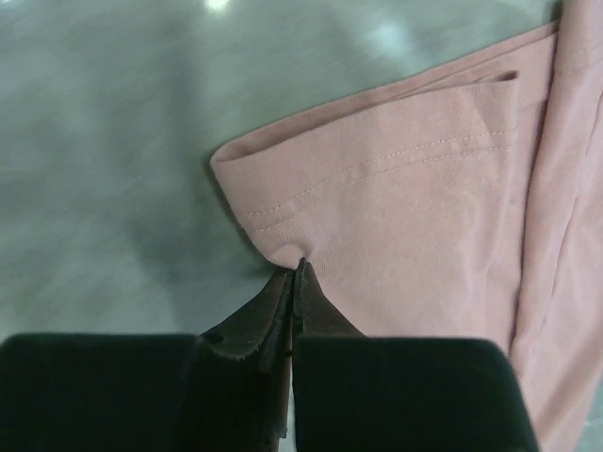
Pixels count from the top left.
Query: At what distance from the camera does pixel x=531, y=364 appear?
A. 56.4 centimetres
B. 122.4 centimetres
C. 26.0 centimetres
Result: C. 26.0 centimetres
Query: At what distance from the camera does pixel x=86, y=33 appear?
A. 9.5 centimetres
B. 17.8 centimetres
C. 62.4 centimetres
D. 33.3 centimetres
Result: A. 9.5 centimetres
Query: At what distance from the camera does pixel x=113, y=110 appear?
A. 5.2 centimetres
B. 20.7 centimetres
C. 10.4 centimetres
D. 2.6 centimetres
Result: C. 10.4 centimetres
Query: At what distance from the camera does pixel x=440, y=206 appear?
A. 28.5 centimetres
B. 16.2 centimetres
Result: B. 16.2 centimetres
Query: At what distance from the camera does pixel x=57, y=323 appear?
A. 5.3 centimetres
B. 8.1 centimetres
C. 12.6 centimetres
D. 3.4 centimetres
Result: C. 12.6 centimetres
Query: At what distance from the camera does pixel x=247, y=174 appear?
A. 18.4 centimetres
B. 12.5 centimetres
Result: B. 12.5 centimetres
